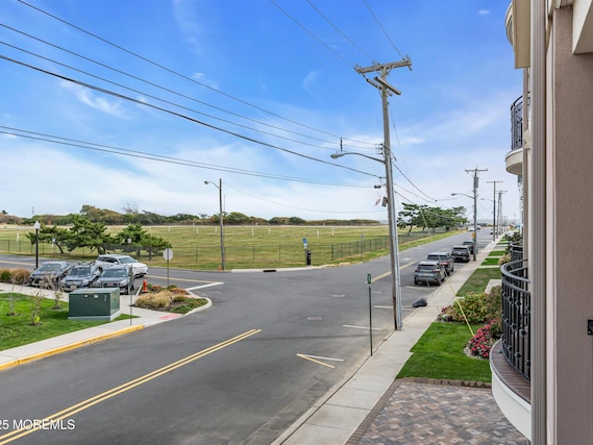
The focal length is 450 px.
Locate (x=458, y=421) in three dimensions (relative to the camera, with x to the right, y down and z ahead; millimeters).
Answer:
(3143, 3873, 8712)

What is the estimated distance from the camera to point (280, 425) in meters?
8.80

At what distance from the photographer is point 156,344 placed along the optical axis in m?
14.9

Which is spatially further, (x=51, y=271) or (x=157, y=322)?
(x=51, y=271)

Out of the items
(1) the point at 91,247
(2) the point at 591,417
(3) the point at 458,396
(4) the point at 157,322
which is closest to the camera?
(2) the point at 591,417

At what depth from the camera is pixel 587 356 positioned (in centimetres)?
279

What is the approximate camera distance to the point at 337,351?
46.5 ft

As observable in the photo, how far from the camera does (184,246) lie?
72949 millimetres

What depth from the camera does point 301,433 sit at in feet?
27.4

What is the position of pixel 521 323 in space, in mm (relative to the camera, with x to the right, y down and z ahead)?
(2695, 1211, 5348)

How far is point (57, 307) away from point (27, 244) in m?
60.4

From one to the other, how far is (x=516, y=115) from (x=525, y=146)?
7.56 ft

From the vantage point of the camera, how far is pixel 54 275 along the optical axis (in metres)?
27.3

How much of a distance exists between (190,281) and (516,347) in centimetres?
2836

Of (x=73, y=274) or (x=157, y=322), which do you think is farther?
(x=73, y=274)

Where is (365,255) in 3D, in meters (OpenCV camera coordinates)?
(8.01, 3.89, 52.31)

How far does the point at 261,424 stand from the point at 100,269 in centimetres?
2404

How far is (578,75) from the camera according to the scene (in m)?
2.73

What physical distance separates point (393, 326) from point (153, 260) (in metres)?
38.2

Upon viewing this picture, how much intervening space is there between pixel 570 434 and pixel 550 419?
0.29m

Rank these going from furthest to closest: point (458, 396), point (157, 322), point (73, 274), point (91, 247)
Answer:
point (91, 247)
point (73, 274)
point (157, 322)
point (458, 396)

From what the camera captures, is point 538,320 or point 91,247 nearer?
point 538,320

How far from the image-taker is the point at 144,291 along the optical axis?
25.8 meters
